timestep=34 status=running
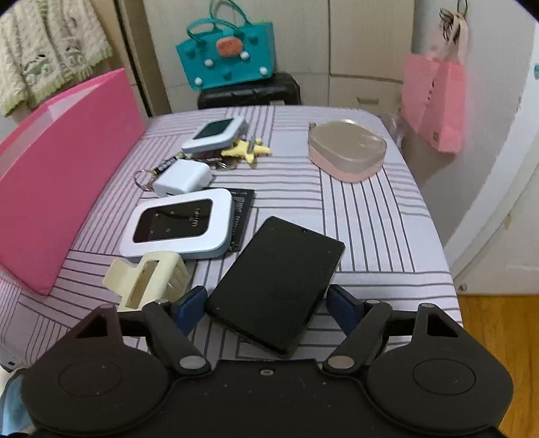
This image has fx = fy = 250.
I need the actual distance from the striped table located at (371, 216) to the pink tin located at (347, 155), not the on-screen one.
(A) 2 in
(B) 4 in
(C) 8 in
(A) 2 in
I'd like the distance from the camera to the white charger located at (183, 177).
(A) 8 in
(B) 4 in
(A) 8 in
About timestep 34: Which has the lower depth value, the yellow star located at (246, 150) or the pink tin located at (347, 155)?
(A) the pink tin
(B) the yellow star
(A) the pink tin
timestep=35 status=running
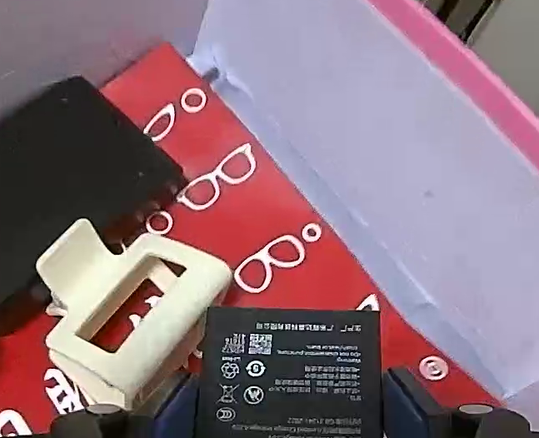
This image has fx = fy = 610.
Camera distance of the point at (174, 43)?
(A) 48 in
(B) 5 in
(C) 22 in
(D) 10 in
(D) 10 in
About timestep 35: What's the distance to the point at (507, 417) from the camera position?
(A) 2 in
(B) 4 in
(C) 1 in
(B) 4 in
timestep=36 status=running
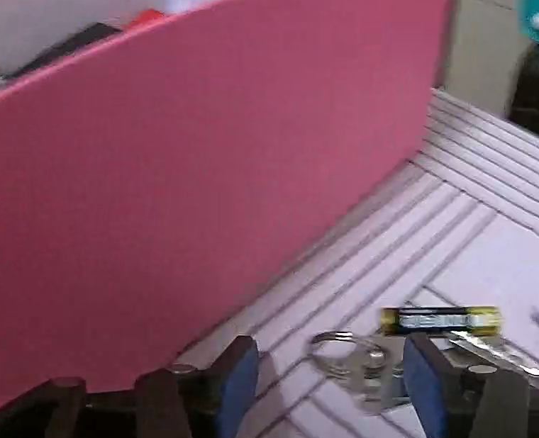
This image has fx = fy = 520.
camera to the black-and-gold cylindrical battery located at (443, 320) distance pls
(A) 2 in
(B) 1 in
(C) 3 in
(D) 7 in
(D) 7 in
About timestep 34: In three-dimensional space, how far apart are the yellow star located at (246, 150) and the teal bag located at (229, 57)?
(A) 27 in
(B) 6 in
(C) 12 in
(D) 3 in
(A) 27 in
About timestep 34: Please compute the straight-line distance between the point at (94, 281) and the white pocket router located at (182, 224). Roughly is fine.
4 in.
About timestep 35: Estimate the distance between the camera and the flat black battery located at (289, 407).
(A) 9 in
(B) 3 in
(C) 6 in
(C) 6 in
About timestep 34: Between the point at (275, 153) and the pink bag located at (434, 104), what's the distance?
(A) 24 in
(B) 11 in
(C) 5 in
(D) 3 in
(A) 24 in
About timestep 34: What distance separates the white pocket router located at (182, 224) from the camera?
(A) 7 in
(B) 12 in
(A) 7 in
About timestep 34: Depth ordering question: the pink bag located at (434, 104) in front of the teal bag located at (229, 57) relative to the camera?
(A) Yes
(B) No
(A) Yes
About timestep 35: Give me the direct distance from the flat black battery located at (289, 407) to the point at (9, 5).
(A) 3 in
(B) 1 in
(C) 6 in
(C) 6 in
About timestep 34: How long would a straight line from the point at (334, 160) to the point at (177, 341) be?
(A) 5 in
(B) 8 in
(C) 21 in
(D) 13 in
(B) 8 in
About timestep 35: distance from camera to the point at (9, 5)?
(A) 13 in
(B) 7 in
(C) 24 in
(B) 7 in
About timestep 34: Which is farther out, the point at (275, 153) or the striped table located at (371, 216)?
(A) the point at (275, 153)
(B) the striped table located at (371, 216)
(A) the point at (275, 153)
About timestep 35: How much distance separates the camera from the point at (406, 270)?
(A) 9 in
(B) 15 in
(A) 9 in
